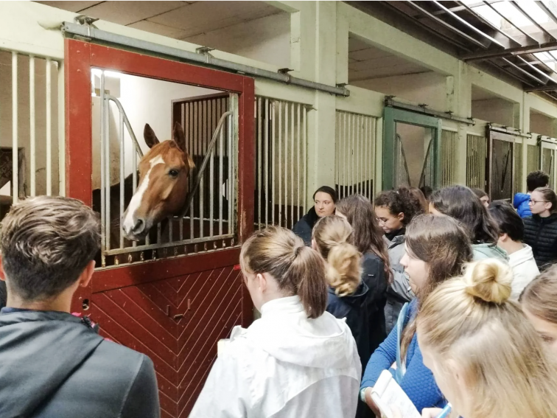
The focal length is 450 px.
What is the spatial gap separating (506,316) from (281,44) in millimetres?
3136

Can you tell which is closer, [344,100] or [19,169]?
[19,169]

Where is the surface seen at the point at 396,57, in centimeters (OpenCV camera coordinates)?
(136, -174, 517)

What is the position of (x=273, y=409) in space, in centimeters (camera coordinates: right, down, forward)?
(-1, 50, 112)

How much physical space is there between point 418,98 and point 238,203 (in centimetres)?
377

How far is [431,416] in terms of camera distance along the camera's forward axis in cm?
115

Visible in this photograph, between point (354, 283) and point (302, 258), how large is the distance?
0.56 metres

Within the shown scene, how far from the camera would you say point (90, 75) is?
2028mm

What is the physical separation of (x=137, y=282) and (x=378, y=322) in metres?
1.22

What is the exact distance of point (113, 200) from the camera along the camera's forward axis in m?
2.71

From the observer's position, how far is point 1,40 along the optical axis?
5.99 feet

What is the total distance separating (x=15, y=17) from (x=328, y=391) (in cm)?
189

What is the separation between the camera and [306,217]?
333cm

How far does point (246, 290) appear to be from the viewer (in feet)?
9.47

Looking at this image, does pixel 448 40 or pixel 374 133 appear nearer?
pixel 374 133

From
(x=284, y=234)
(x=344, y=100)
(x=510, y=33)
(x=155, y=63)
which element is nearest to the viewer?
(x=284, y=234)

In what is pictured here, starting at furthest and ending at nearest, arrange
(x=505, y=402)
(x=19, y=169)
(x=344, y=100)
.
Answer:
(x=344, y=100), (x=19, y=169), (x=505, y=402)

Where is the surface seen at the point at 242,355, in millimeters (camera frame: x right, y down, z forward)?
(-91, 367, 1123)

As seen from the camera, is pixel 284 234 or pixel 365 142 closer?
pixel 284 234

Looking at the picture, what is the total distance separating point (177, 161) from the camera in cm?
248

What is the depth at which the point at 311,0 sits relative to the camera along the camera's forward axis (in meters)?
3.37

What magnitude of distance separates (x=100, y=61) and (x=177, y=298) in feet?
4.20

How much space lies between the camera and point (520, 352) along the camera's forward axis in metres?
0.79
